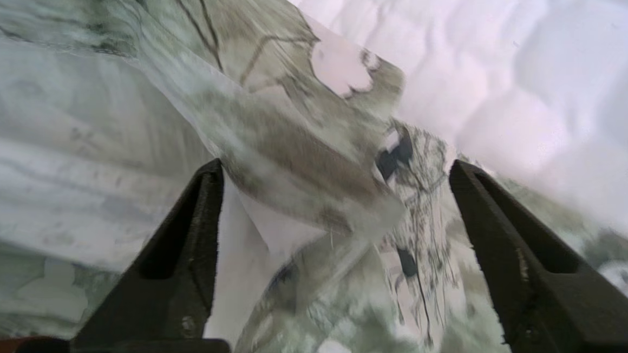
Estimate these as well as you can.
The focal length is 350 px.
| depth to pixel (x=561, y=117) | 204 mm. |
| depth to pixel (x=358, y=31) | 329 mm. |
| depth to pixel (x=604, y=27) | 198 mm. |
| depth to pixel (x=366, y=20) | 322 mm. |
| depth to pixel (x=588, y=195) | 196 mm. |
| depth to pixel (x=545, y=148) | 208 mm. |
